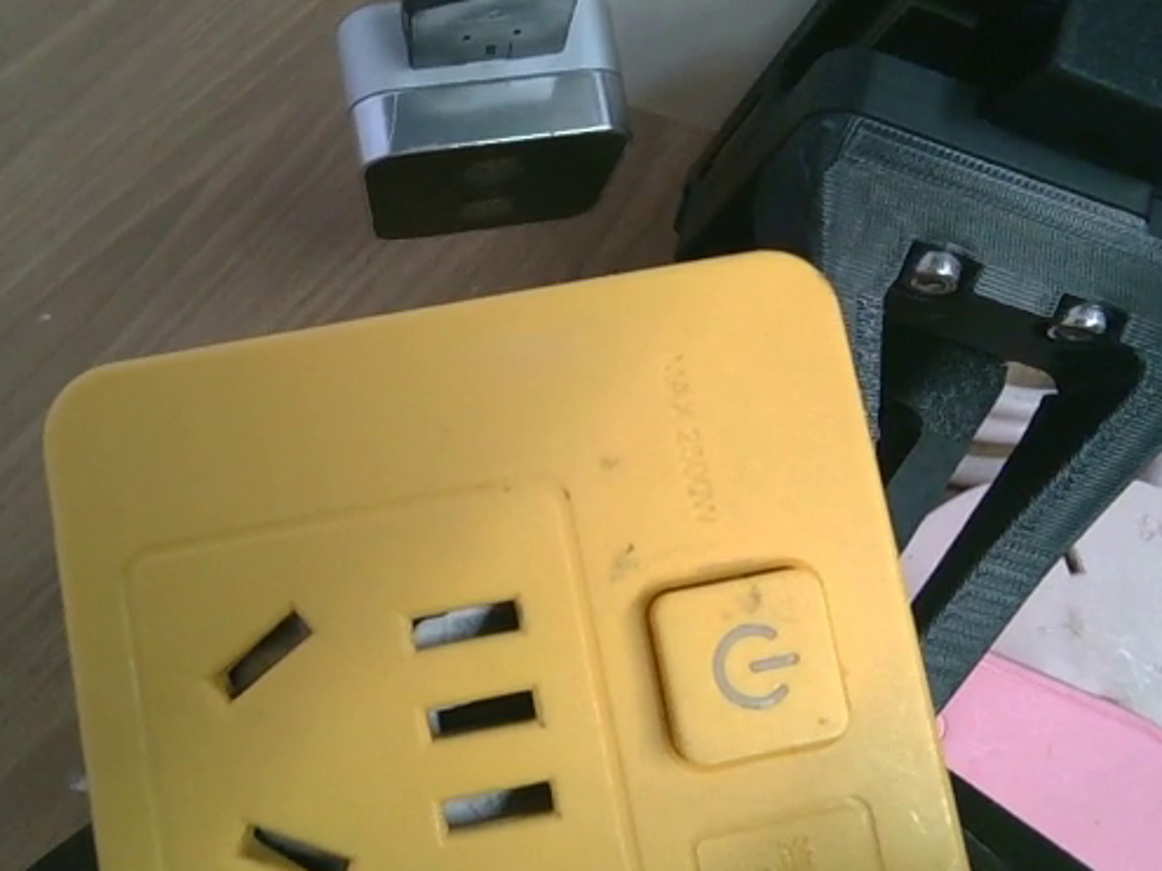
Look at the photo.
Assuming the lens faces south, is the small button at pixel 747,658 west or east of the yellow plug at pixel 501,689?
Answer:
west
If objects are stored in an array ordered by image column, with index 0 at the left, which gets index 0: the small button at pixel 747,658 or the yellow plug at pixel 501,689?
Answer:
the yellow plug
